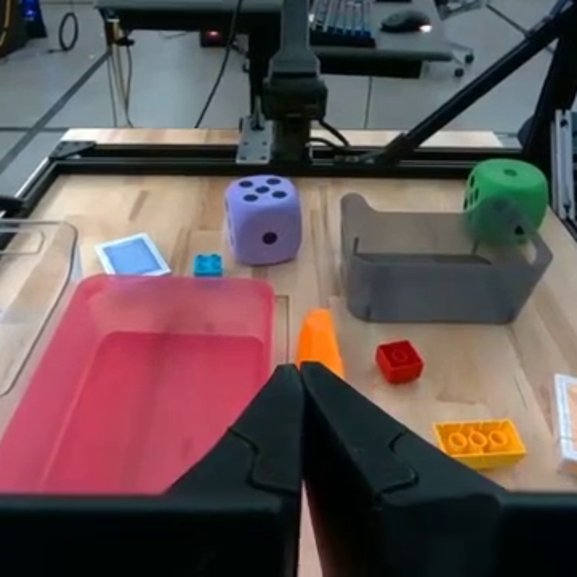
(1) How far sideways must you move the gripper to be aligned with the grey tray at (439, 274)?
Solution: About 0.167 metres to the right.
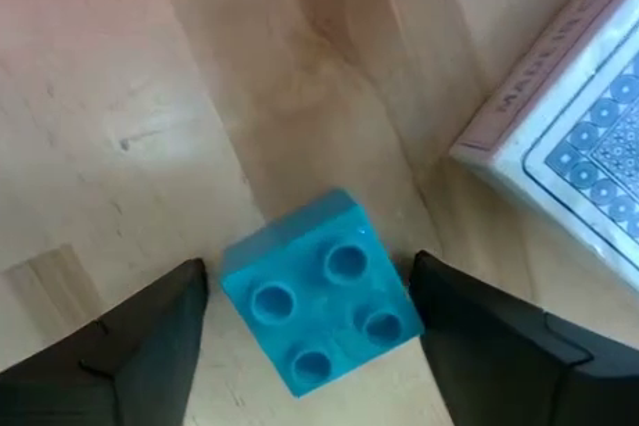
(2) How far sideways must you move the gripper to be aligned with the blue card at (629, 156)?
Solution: About 0.060 metres to the right.
